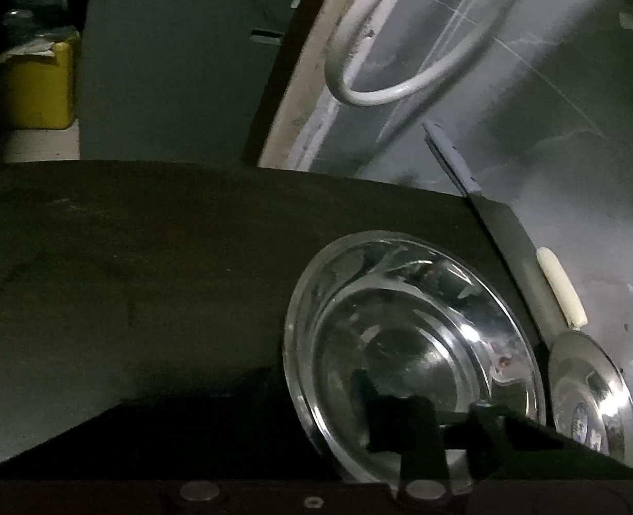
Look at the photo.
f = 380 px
Q1. So how far away from us is the steel bowl near (412, 344) in this picture, in centimetres? Leave out the unit.
A1. 20.7

Q2. how far away is pixel (371, 124) from the camera in this shot
Measure in centimetres. Leave out the unit.
A2. 56.4

Q3. Estimate the camera's range to the steel plate near (587, 385). Measure in centimetres. Leave out the unit.
A3. 27.1

Q4. For pixel (407, 154) and pixel (122, 378), how much farther from the camera is the first, in centimetres? Leave out the unit.
A4. 39.6

